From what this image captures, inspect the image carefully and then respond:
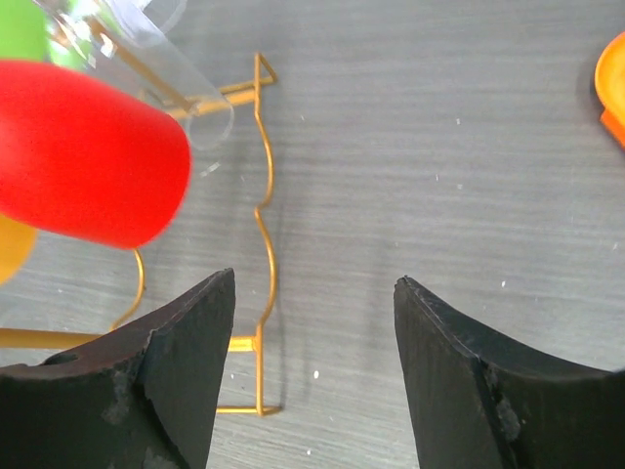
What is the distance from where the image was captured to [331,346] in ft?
1.206

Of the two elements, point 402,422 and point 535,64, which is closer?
point 402,422

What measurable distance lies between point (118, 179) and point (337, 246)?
0.228 meters

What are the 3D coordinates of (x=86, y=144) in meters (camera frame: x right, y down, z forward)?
(-0.098, -0.039, 0.184)

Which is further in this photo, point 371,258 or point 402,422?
point 371,258

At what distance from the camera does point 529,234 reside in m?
0.343

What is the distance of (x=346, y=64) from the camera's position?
443 millimetres

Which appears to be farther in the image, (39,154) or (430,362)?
(39,154)

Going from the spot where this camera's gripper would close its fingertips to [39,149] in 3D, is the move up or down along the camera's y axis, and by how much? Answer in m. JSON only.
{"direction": "up", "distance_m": 0.052}

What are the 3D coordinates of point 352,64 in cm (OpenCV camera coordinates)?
(4.2, -17.7, 44.1)

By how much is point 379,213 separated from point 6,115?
0.943 ft

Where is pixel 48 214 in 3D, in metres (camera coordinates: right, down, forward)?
(-0.116, -0.009, 0.186)

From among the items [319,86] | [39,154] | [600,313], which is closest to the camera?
[39,154]

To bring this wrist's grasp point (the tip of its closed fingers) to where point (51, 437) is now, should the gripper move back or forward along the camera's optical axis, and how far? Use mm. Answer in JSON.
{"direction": "back", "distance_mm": 95}

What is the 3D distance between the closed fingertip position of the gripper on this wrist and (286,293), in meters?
0.248

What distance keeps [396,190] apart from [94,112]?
0.266 m

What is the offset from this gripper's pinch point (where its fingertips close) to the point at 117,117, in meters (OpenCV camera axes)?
(-0.090, -0.072, 0.048)

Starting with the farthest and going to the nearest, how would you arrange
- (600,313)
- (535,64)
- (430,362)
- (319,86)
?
(319,86), (535,64), (600,313), (430,362)

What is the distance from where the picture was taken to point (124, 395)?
0.068 metres

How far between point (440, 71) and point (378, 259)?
19.5cm

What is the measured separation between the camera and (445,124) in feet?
1.285

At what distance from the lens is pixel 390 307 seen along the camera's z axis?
362 mm

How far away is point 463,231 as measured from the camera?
0.360 metres

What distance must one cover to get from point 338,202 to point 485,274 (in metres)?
0.146

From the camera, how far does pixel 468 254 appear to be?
1.160 ft

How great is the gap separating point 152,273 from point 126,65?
212 millimetres

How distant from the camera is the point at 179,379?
94mm
